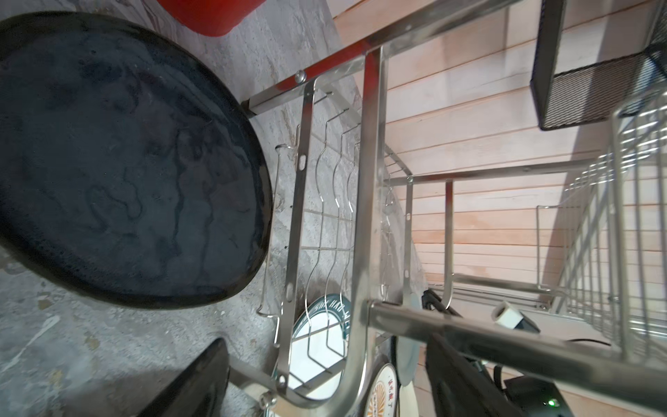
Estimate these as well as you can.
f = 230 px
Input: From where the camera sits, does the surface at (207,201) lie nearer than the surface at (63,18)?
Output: No
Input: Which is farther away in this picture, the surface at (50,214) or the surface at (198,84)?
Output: The surface at (198,84), I'd say.
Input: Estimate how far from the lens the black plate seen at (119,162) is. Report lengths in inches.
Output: Roughly 5.9 in.
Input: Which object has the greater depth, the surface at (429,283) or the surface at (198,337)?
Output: I'd go with the surface at (429,283).
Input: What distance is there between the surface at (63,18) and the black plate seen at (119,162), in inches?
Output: Around 2.9 in.
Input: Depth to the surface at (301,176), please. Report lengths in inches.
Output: Looks like 6.9 in.
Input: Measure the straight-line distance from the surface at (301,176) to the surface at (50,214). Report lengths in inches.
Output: Around 5.6 in.
